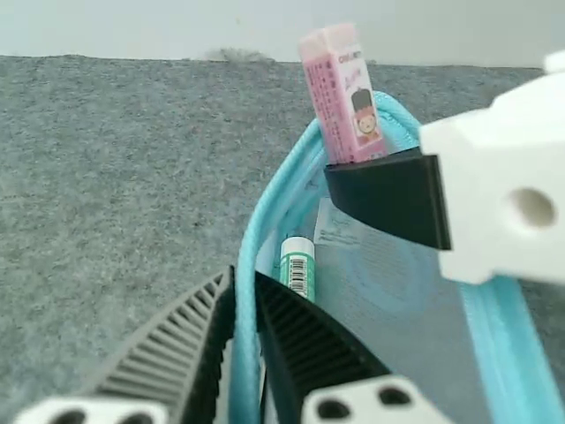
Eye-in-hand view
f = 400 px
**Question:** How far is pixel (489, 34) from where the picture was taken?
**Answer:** 56.4 cm

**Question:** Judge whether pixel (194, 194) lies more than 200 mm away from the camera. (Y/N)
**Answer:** Y

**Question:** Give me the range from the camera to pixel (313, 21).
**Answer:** 55.3 cm

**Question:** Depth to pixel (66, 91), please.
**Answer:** 48.8 cm

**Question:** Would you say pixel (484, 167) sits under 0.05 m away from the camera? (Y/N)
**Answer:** N

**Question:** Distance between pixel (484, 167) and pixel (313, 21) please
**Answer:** 53.0 cm

